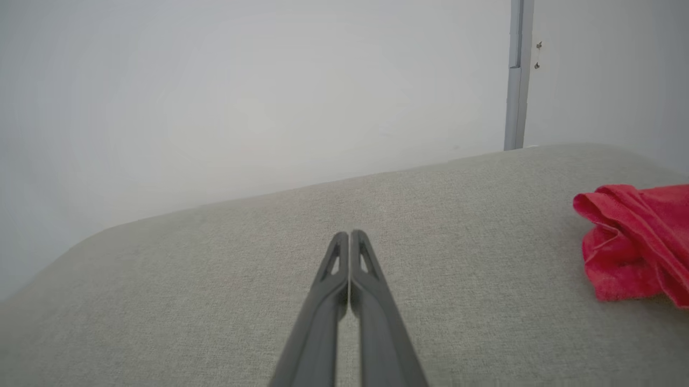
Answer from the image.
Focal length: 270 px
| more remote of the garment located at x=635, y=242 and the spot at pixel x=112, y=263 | spot at pixel x=112, y=263 |
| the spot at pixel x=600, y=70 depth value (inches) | 20.3 |
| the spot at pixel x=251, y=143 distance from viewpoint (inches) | 24.9 |
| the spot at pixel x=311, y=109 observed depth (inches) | 23.1 |
